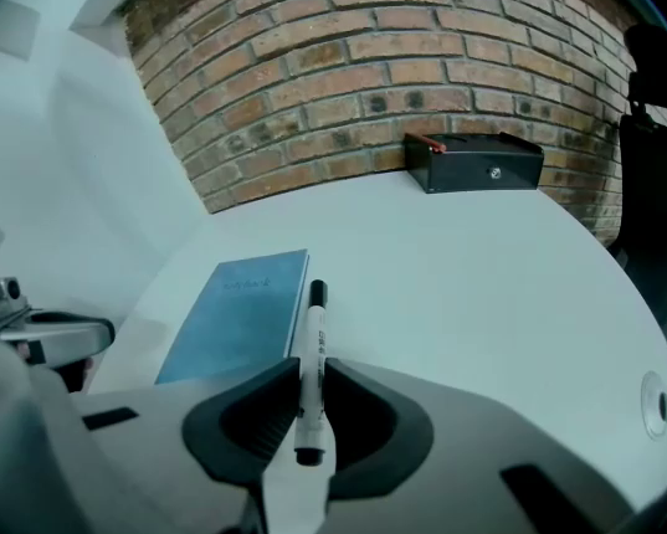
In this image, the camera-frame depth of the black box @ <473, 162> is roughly 24.6 centimetres.
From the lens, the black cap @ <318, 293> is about 15.7 centimetres away.
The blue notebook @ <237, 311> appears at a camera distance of 18.1 centimetres.
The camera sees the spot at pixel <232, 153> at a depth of 37.3 centimetres.
